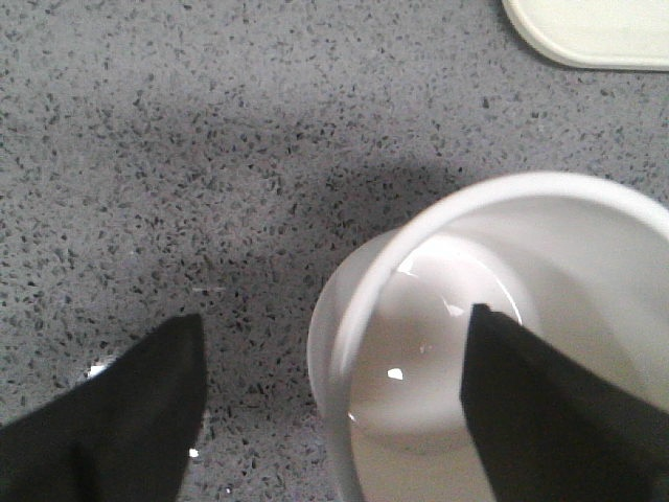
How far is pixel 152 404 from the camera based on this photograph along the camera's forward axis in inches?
3.23

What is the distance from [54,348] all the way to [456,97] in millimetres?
165

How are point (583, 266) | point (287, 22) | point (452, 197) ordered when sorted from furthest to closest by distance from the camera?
1. point (287, 22)
2. point (583, 266)
3. point (452, 197)

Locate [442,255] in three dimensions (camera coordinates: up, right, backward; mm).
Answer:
(-10, 38, -183)

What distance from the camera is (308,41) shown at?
0.618ft

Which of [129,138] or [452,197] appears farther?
[129,138]

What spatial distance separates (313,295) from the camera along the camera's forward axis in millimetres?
181

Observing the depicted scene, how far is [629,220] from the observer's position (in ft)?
0.368

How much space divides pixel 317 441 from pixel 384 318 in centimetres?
4.8

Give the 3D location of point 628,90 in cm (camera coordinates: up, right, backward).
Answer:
(5.4, 11.6, -20.5)

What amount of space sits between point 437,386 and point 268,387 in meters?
0.059

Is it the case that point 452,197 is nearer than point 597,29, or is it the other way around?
point 452,197

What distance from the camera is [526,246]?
0.155 meters

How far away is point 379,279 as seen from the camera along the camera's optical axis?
99 mm

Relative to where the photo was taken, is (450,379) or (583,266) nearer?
(583,266)

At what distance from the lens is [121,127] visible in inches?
6.94

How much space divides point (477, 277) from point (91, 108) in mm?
146

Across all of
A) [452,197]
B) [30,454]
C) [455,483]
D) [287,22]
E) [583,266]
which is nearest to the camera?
[30,454]

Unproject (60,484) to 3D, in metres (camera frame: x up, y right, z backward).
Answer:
(-0.031, -0.033, -0.062)

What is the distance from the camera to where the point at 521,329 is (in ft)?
0.323

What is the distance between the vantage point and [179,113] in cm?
17.9

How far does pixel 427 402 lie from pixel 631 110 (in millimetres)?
139
